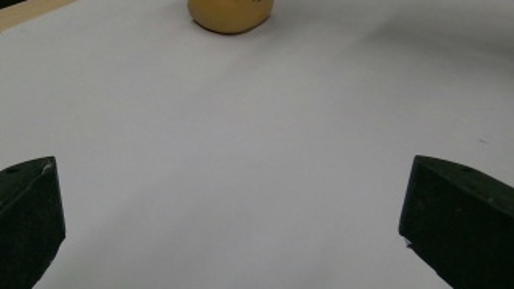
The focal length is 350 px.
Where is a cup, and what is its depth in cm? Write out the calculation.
Pixel: (232, 3)
Edges: (187, 5), (272, 5)
Apparent size = 272 - 187 = 85 px
Real size ≈ 7.7 cm
Distance = focal length × real size / apparent size = 350 × 7.7 / 85 = 31.7 cm
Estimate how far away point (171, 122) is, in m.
0.23
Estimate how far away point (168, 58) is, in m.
0.29
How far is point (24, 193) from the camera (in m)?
0.07
